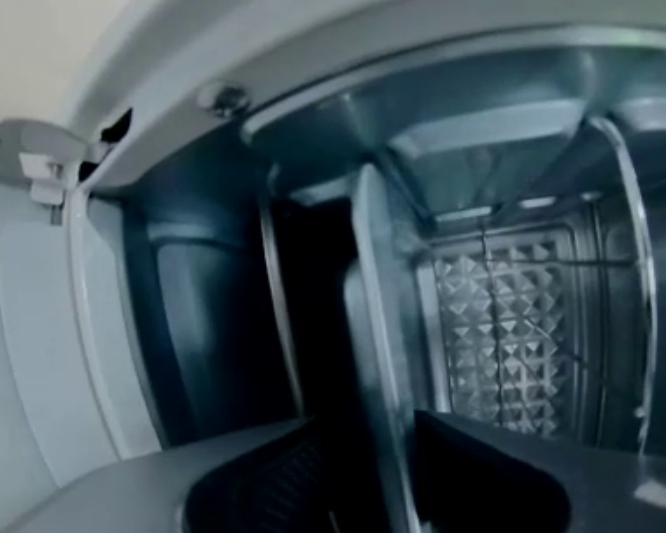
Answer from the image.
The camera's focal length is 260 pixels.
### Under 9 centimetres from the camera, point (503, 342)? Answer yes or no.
No

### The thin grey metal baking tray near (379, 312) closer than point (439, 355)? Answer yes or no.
Yes

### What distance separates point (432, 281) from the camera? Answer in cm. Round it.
25 centimetres

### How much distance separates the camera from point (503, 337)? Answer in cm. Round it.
23 centimetres

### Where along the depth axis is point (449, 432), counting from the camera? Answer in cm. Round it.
7 centimetres

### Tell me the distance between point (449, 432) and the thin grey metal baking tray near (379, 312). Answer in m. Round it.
0.04 metres

